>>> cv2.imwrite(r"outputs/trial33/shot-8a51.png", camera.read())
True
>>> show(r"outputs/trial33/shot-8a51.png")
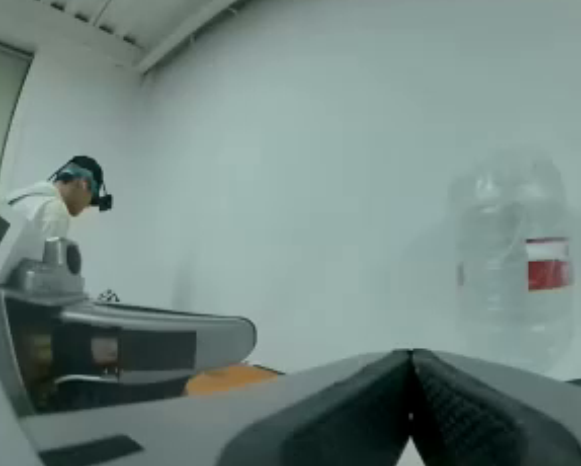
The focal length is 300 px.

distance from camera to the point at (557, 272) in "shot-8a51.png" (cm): 42
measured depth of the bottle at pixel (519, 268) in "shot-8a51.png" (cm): 46
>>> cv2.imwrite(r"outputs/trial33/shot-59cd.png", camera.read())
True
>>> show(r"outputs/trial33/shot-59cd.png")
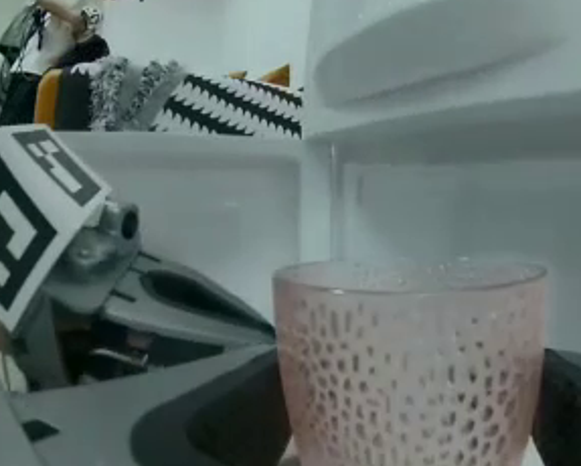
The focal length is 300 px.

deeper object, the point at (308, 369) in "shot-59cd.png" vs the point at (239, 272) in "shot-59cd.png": point at (239, 272) in "shot-59cd.png"
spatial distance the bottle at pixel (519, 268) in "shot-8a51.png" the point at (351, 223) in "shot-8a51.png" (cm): 62
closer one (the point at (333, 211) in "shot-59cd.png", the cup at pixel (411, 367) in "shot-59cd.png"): cup at pixel (411, 367) in "shot-59cd.png"
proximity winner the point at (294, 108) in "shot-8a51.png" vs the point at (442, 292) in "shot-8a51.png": point at (442, 292) in "shot-8a51.png"
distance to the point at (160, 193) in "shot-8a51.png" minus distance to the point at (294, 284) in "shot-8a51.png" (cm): 88
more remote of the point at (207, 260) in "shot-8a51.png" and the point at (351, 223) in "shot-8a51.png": point at (207, 260) in "shot-8a51.png"
